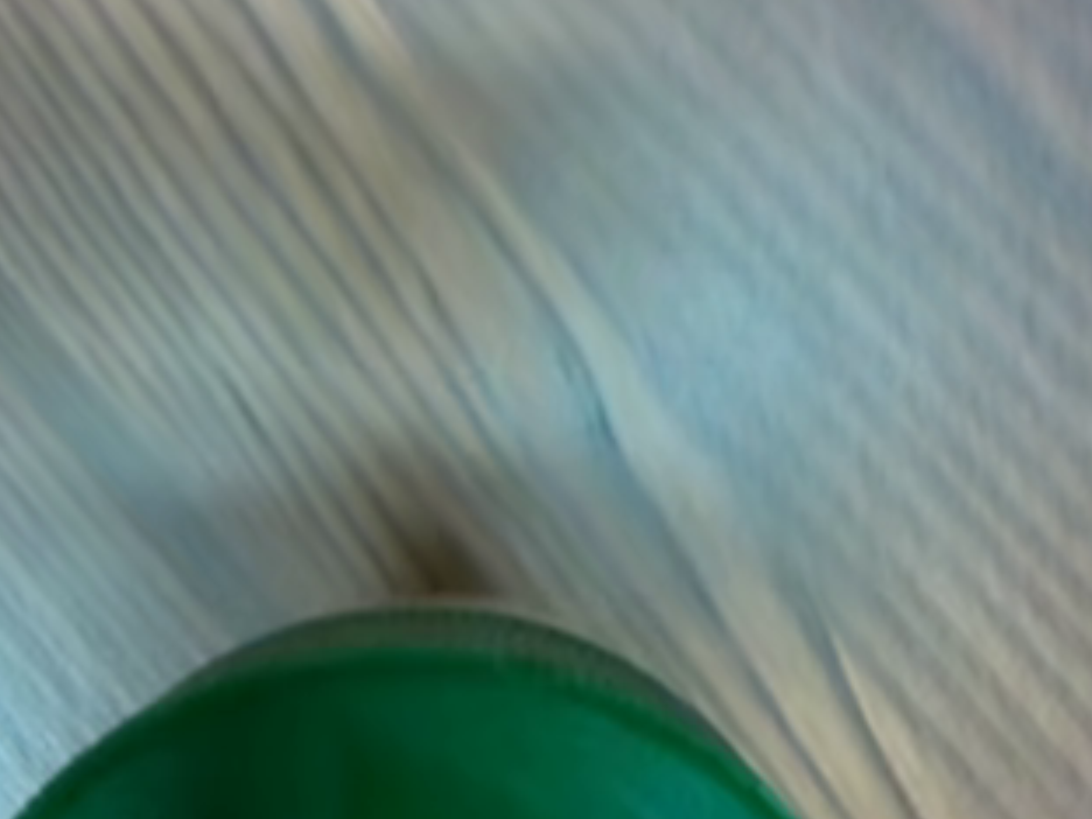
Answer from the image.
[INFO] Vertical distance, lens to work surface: 18.8 cm
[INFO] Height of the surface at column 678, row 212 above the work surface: 0.0 cm
